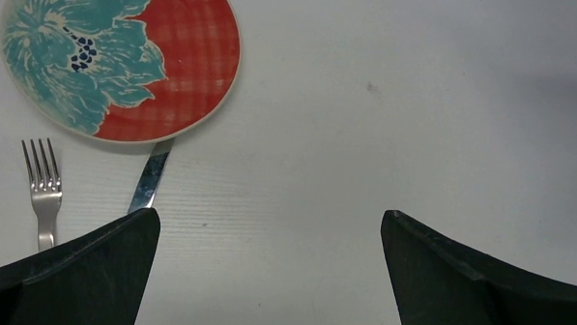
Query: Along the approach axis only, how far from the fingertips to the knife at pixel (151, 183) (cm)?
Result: 13.8 cm.
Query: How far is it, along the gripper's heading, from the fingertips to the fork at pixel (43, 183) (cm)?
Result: 12.2 cm.
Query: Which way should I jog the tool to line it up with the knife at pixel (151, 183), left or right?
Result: Left.
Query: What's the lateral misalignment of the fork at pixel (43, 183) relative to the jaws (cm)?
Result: Left 21.0 cm.
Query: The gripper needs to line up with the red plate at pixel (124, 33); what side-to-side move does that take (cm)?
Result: Left 15.5 cm.
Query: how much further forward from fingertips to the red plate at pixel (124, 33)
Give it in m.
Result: 0.263 m.
